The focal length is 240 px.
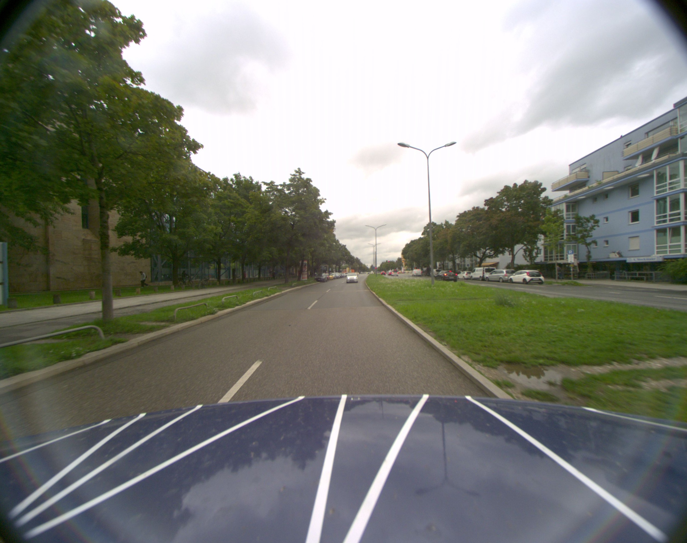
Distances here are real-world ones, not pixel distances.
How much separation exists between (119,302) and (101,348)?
1035 centimetres

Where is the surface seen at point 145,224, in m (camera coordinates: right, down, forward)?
(-14.72, -3.67, 17.79)

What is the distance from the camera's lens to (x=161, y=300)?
46.4 ft

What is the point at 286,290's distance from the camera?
2130 centimetres

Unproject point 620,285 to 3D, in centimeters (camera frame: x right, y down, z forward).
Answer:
(2341, 98, 2047)

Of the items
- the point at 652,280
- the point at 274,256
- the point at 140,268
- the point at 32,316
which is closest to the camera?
the point at 32,316

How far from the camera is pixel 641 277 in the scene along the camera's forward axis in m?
25.0

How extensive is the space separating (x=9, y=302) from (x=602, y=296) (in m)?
27.4

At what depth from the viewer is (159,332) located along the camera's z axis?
266 inches

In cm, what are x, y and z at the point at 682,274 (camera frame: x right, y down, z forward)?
(2640, -2, 1888)

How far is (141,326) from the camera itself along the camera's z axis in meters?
7.33

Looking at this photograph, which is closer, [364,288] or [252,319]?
[252,319]

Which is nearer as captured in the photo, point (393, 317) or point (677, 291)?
point (393, 317)

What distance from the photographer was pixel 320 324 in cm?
765

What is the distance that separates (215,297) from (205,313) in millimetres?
8025

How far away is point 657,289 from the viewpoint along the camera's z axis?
58.6 feet

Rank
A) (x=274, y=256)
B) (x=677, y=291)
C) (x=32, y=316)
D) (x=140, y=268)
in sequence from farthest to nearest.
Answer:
(x=274, y=256) → (x=140, y=268) → (x=677, y=291) → (x=32, y=316)

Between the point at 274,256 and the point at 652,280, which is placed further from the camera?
the point at 274,256

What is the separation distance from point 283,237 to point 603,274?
36023 millimetres

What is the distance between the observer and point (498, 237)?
37.3 meters

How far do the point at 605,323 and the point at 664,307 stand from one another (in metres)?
6.87

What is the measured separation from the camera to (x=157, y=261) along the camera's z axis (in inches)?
1226

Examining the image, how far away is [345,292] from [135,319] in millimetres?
12599
